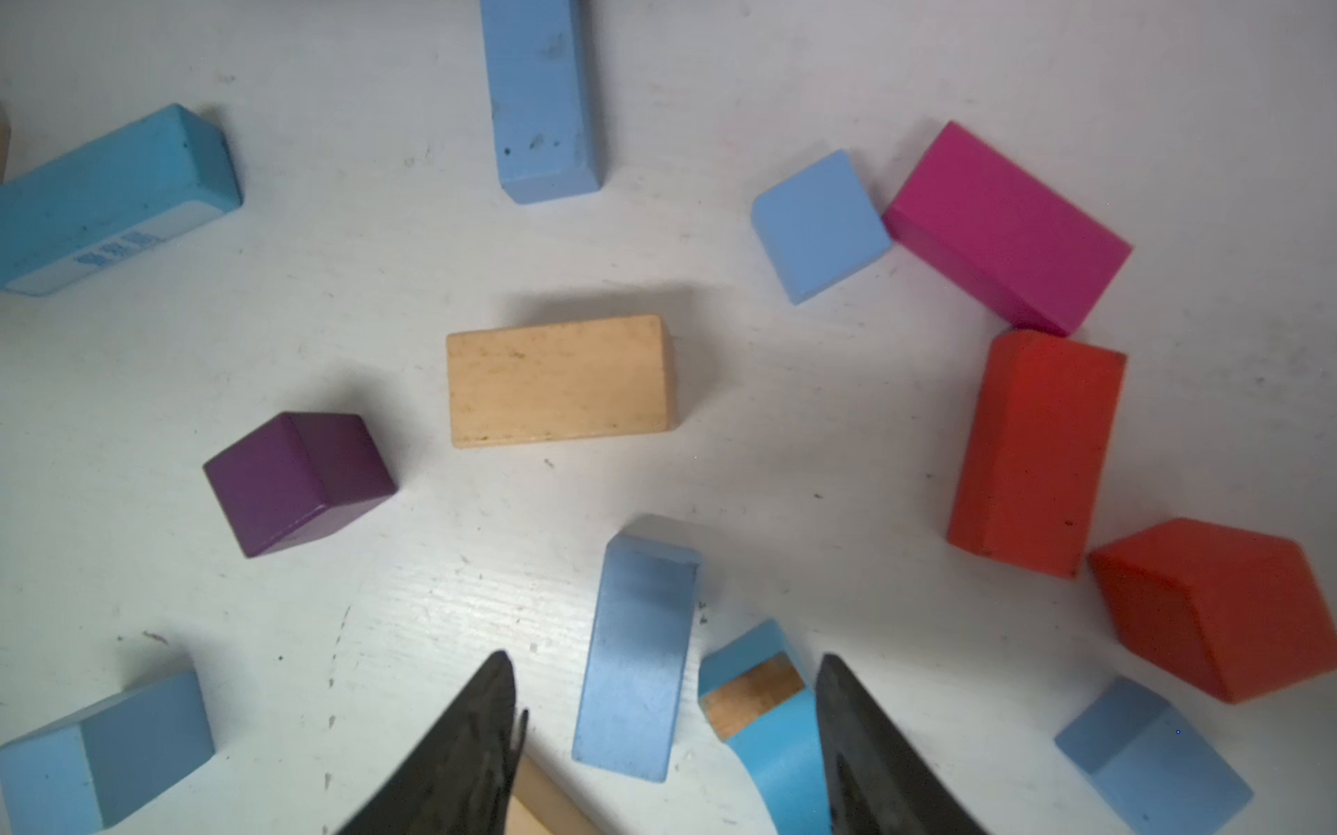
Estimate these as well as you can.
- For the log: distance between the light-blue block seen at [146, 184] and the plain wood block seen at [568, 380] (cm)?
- about 16 cm
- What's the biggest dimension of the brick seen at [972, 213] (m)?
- about 0.06 m
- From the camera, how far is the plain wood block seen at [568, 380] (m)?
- about 0.13 m
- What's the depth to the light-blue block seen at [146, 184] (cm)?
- about 15 cm
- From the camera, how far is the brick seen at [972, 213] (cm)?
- about 13 cm
